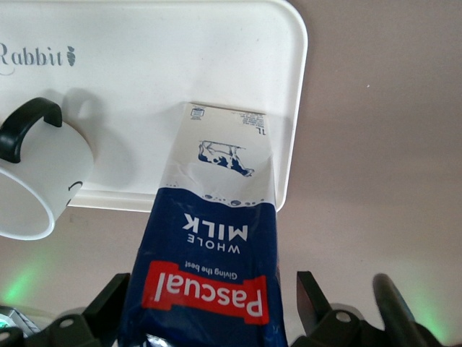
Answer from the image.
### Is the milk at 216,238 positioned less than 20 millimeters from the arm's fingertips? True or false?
False

